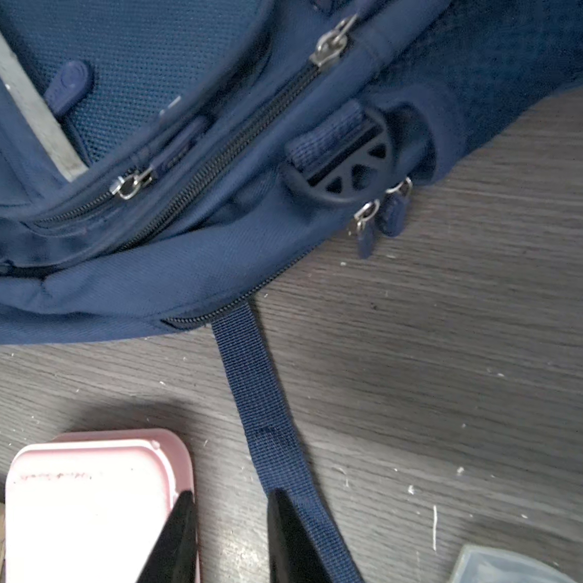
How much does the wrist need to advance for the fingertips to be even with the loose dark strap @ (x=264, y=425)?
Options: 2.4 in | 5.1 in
2.4 in

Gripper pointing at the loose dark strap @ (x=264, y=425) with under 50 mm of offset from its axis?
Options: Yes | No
Yes

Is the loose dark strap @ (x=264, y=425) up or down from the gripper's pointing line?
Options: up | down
down

